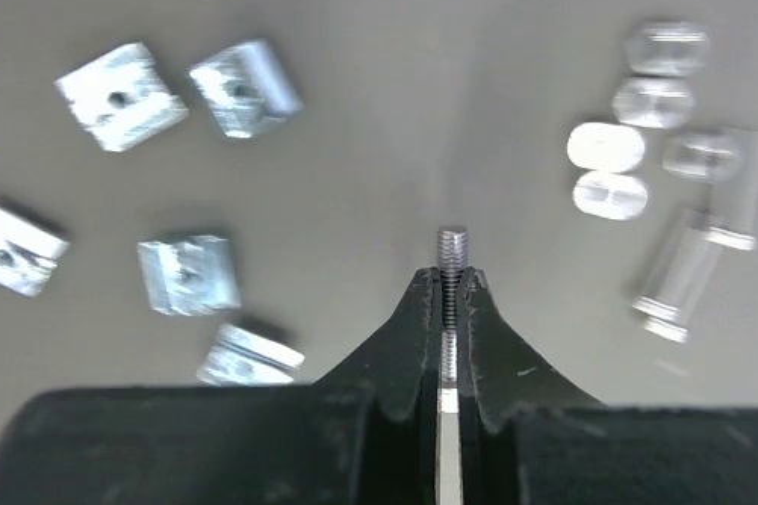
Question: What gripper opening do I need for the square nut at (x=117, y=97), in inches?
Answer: approximately 0.8 in

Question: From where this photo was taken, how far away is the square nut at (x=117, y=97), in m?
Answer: approximately 0.140 m

